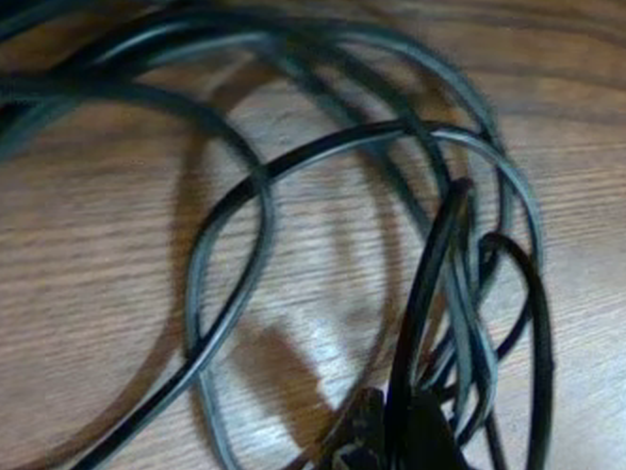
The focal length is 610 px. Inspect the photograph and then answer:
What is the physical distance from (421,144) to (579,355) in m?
0.13

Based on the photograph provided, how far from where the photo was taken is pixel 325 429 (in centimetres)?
15.8

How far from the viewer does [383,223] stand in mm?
137

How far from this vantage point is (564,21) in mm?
137

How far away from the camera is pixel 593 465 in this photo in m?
0.26

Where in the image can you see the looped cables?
(334, 150)

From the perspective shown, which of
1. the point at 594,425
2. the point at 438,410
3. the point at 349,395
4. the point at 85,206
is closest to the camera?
the point at 438,410

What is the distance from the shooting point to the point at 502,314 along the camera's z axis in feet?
0.58

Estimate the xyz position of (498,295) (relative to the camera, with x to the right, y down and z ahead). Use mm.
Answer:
(53, 17, 171)

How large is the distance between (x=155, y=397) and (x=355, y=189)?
5.6cm

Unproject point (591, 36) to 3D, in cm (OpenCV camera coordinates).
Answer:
(7.0, -5.0, 14.4)

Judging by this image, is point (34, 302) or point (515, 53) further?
point (515, 53)

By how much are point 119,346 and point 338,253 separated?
46 mm

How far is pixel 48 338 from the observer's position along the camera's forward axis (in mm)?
112

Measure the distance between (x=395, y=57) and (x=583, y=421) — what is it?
186 mm

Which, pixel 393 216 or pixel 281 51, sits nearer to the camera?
pixel 281 51

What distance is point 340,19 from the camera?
111mm

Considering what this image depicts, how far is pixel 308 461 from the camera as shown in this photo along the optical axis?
0.526 feet
